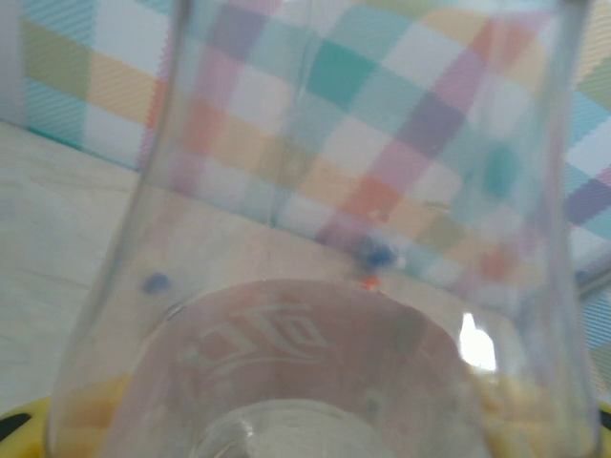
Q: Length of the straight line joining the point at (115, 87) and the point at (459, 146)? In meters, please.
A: 0.511 m
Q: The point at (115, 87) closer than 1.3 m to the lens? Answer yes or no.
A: yes
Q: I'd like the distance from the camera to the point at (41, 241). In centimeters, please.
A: 48.0 cm
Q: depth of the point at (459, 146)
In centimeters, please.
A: 55.1 cm
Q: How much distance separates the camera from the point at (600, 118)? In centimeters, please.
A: 55.4 cm
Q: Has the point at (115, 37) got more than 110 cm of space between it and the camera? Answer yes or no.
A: no
